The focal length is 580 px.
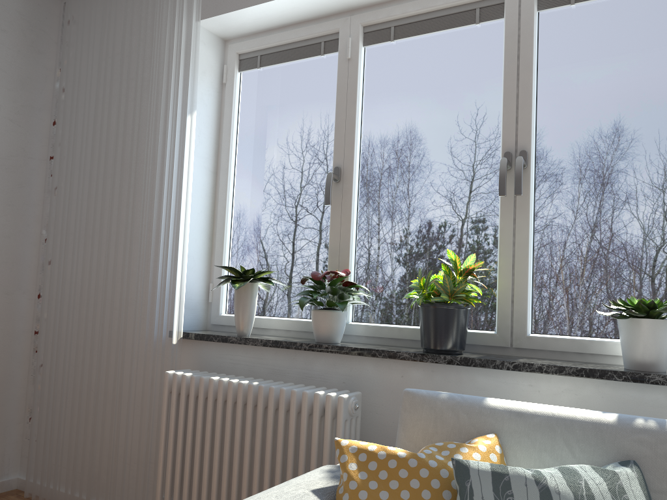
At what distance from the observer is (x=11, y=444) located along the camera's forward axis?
3.17 meters

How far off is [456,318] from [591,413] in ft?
2.04

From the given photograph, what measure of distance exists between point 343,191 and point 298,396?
950mm

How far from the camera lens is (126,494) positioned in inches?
106

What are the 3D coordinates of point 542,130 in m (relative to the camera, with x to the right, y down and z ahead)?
(0.80, -0.50, 2.21)

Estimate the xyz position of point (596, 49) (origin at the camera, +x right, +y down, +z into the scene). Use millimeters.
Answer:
(974, -782, 2139)

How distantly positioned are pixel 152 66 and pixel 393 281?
159 cm

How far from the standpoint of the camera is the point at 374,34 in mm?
2606

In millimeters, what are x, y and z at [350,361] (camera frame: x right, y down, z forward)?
(65, 395, 2244)

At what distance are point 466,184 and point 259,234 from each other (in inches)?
41.2

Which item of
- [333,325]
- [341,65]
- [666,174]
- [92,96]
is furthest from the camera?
[92,96]

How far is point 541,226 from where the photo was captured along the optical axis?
7.15 ft

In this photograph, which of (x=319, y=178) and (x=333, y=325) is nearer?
(x=333, y=325)

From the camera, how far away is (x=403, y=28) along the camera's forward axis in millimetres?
2536

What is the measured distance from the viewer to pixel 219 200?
294cm

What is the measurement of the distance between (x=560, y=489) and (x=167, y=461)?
1645mm

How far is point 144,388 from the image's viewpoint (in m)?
2.67

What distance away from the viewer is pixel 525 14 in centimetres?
224

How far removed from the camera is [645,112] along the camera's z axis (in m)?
2.04

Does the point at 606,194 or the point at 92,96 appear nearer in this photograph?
the point at 606,194

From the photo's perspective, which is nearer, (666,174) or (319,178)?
(666,174)

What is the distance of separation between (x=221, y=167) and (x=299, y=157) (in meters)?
0.46

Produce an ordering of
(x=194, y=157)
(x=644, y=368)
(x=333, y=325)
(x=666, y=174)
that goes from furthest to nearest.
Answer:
(x=194, y=157), (x=333, y=325), (x=666, y=174), (x=644, y=368)
